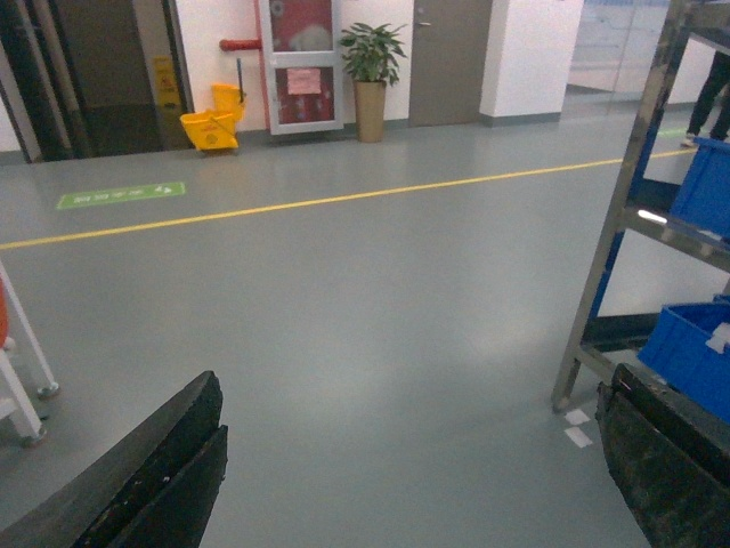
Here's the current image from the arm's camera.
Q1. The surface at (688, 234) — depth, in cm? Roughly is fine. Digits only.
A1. 97

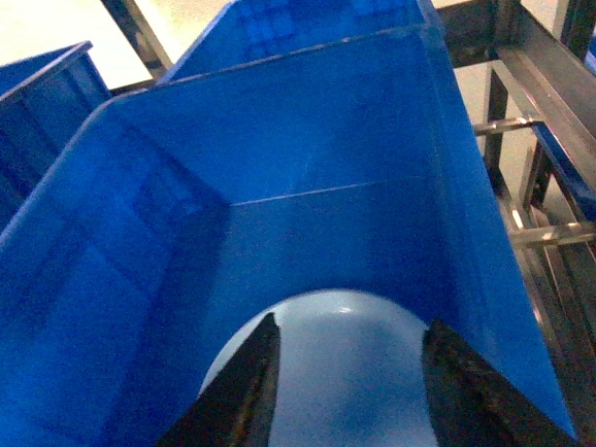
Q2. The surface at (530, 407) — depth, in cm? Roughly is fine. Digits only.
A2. 7

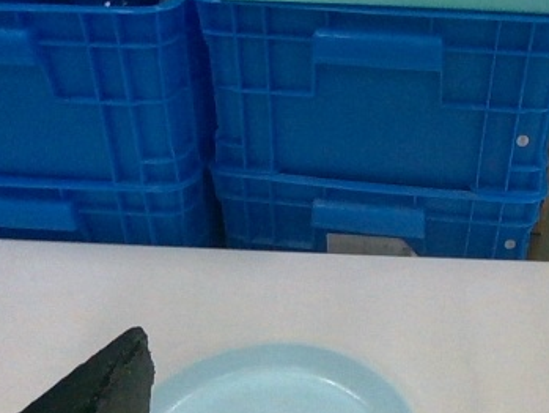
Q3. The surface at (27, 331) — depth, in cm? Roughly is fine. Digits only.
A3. 50

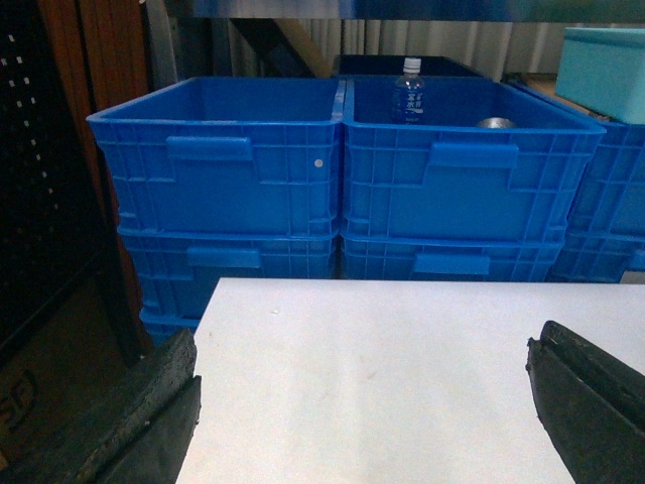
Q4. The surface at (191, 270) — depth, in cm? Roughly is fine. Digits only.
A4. 59

